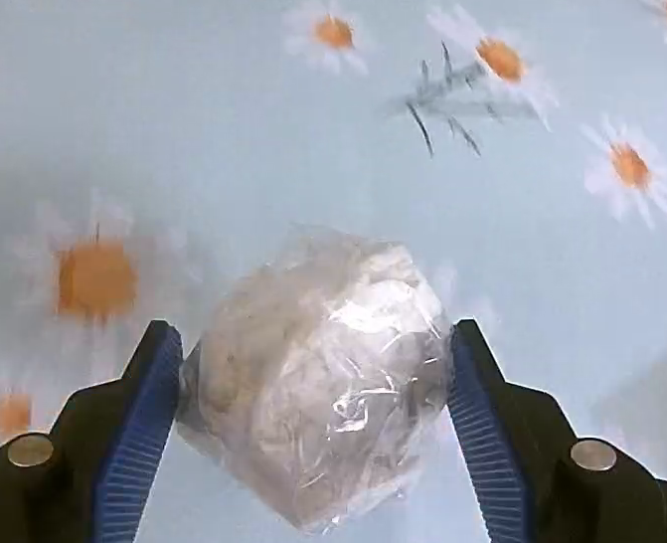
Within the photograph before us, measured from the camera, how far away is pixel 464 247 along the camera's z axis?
8.52 inches

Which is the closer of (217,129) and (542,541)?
(542,541)

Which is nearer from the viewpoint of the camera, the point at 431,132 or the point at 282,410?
the point at 282,410

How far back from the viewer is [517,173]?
0.760ft

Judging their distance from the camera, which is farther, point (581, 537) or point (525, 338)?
point (525, 338)

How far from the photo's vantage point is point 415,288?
0.108 m

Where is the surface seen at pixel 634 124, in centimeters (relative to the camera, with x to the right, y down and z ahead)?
(14.1, -6.4, 25.5)

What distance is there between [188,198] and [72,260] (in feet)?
0.145

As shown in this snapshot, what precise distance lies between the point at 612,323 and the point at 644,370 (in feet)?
0.077

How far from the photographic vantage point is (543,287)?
8.58 inches

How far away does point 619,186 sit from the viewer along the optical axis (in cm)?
24.1

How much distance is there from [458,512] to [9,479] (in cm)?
15.1

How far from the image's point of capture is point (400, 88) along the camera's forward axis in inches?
9.16

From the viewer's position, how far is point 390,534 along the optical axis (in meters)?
0.180

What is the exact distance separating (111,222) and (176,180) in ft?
0.087

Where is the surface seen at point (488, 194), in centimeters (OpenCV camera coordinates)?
(5.9, -2.8, 22.5)

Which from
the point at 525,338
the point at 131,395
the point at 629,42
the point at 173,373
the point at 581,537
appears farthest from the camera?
the point at 629,42

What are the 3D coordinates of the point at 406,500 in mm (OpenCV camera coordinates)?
(23, 73, 185)

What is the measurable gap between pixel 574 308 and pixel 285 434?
0.156 meters

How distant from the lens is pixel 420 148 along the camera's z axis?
0.225 meters

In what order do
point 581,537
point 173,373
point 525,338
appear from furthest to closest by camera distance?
1. point 525,338
2. point 173,373
3. point 581,537

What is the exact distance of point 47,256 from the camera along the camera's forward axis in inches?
7.22

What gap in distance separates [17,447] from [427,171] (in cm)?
17.7
